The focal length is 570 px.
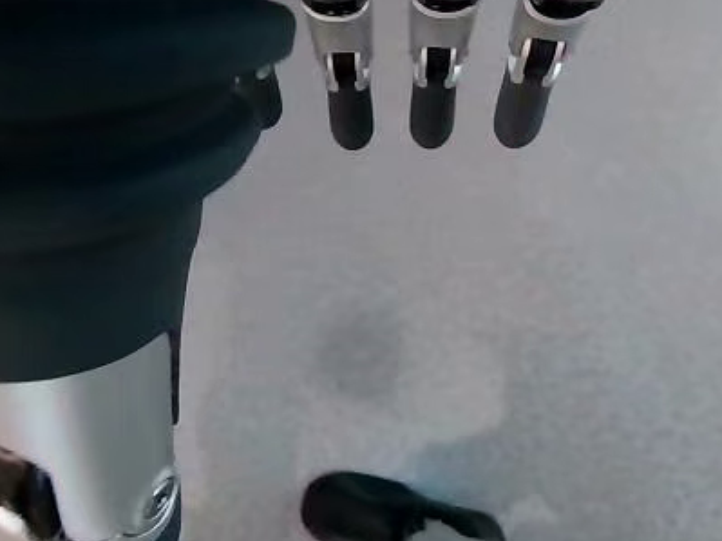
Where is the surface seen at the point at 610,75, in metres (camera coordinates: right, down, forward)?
(0.279, -0.218, 0.628)

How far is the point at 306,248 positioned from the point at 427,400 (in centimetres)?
21.3

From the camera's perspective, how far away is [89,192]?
69mm

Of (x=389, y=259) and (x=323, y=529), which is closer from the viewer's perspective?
(x=323, y=529)

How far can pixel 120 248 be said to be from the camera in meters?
0.079

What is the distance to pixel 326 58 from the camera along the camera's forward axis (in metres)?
0.162

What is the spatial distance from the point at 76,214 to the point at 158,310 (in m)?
0.025

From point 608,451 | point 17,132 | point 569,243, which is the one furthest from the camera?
point 569,243

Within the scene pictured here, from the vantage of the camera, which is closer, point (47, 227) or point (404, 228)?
point (47, 227)

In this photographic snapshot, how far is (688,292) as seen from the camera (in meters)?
0.553

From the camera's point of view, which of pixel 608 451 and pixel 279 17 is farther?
pixel 608 451

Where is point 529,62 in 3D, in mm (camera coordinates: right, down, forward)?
(47, -58, 156)

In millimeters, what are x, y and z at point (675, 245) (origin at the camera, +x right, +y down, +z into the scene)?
(317, -25, 567)

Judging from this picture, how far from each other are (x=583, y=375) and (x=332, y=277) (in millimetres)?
275

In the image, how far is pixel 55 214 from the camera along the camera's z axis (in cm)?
6.9

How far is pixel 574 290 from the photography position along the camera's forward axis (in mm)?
573

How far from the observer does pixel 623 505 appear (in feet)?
1.690

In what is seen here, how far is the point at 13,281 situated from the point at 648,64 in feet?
2.290

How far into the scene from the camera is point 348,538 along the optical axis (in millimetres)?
526

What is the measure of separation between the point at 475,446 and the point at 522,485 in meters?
0.054

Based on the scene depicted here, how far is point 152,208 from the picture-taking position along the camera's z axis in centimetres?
7.6

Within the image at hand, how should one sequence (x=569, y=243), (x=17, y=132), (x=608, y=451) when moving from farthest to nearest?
(x=569, y=243) > (x=608, y=451) > (x=17, y=132)

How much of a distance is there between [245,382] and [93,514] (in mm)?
510
